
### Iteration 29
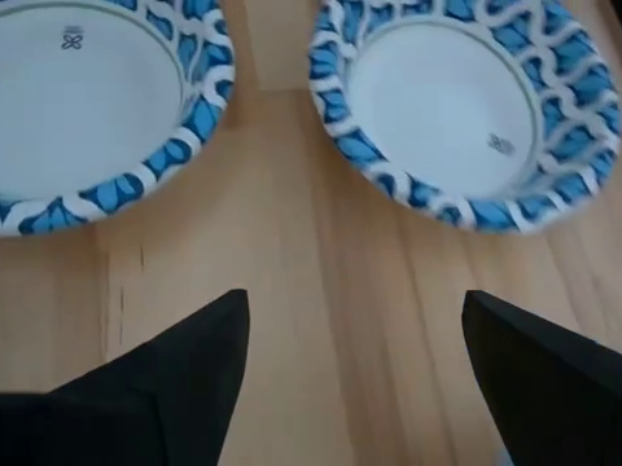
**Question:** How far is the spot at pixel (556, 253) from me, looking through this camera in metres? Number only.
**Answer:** 0.253


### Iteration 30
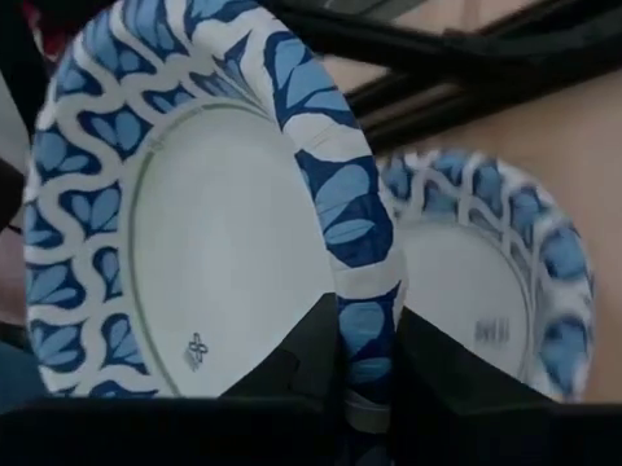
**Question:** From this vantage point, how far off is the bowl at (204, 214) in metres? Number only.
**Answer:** 0.155

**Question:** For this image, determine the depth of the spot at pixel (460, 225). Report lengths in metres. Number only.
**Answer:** 0.230

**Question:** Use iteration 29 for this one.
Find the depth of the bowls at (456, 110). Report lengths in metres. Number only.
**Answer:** 0.273

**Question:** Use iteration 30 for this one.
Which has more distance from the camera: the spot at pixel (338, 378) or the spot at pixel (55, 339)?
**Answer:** spot at pixel (55, 339)


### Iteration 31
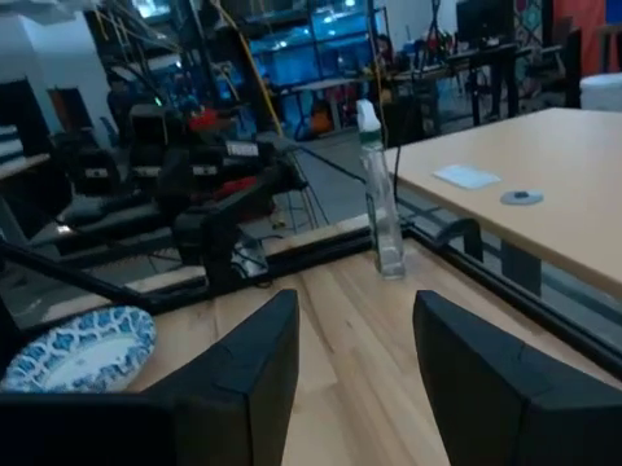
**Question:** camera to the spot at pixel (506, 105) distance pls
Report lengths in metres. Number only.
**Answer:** 4.458

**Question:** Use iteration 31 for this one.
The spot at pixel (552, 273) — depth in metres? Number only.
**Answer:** 0.596

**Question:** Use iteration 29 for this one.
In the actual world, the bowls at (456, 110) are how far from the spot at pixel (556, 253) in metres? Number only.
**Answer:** 0.109

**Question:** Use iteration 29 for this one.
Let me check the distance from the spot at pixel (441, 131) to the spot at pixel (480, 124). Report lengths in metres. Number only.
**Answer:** 0.029

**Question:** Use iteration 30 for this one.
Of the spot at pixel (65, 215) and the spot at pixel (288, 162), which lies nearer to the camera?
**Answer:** spot at pixel (288, 162)

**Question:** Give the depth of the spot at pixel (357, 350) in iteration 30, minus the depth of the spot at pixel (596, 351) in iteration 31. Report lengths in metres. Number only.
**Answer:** -0.354

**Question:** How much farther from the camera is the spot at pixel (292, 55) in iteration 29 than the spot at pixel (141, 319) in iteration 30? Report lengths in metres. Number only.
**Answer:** 0.097

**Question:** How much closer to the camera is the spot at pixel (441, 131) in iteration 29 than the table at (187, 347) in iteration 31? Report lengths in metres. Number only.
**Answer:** 0.353

